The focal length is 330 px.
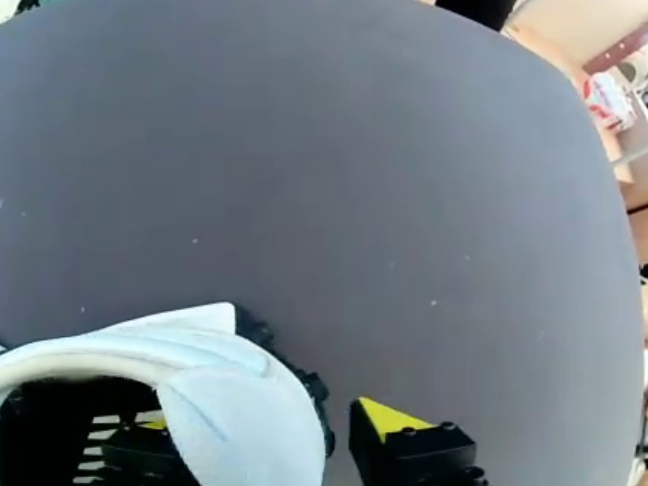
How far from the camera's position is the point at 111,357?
5.9cm

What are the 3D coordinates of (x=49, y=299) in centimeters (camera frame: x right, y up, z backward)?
(-14.2, -2.6, -12.3)

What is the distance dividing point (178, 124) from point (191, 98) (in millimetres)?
22

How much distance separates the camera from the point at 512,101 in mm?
291

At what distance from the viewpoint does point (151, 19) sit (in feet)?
0.608

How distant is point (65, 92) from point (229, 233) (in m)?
0.161

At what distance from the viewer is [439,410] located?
174mm

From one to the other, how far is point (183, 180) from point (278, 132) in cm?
6.3

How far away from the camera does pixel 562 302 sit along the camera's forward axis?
0.780ft

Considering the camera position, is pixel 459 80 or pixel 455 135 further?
pixel 459 80

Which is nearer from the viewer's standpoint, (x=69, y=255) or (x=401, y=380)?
(x=69, y=255)

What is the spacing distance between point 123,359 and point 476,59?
397 mm

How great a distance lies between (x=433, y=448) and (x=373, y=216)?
0.137 metres

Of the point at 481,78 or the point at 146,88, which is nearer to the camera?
the point at 146,88

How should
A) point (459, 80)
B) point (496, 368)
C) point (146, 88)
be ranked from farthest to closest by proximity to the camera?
point (459, 80), point (496, 368), point (146, 88)

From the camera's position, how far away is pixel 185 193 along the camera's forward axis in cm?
16.0

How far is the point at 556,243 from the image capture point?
0.830ft

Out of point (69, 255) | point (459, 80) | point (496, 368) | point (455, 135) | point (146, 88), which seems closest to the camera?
point (69, 255)

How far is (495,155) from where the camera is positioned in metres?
0.248

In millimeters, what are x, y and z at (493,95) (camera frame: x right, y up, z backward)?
(177, 155, -279)

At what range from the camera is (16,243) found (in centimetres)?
12.2

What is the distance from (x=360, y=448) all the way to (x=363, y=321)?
0.268ft

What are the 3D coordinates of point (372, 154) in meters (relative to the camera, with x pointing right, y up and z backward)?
(0.032, 0.058, -0.203)
